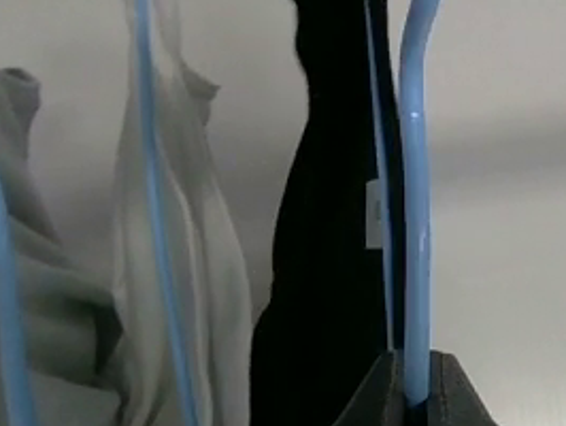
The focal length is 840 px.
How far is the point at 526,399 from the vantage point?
0.496 meters

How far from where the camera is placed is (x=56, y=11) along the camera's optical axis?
2.031 feet

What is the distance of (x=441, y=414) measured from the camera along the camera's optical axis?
10.6cm

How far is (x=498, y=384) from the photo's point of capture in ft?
1.646

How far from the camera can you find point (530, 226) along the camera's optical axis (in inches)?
20.61

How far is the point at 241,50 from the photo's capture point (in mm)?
589

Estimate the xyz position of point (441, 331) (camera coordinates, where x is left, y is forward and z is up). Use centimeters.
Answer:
(-10.0, 51.6, -7.4)

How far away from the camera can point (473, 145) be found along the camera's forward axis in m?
0.544

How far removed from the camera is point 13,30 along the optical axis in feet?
2.034

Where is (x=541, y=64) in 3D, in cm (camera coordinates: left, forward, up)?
(-17.4, 55.1, 10.0)

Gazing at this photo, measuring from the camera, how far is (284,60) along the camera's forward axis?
1.906 feet
